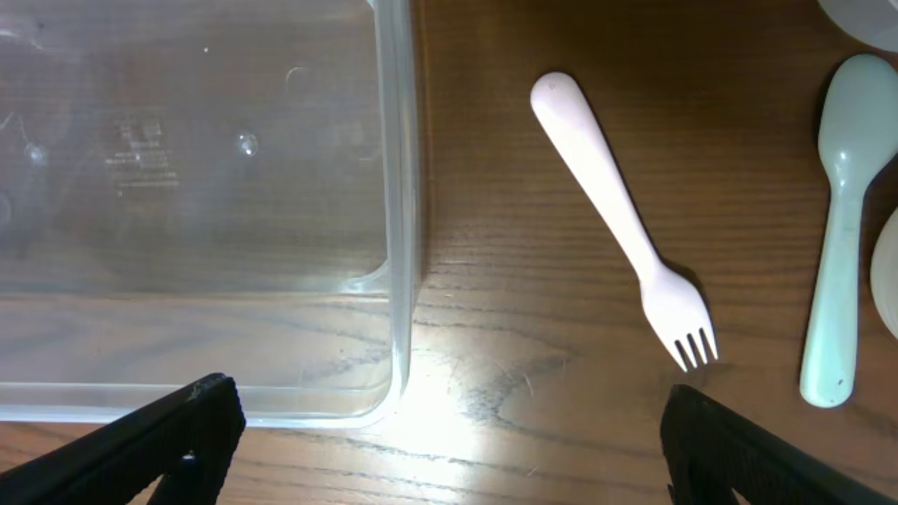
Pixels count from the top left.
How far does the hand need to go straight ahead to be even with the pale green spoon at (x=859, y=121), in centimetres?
12.4 centimetres

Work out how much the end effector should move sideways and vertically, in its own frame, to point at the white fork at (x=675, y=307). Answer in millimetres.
108 millimetres right, 42 millimetres down

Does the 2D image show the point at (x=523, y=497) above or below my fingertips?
below

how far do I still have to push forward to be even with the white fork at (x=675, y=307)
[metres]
0.112 metres

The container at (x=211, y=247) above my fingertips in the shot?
yes

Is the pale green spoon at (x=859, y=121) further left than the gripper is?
no

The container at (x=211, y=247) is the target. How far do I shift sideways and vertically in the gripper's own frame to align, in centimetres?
12.6 centimetres left, 2.8 centimetres down

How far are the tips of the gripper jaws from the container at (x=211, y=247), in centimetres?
19.7 centimetres

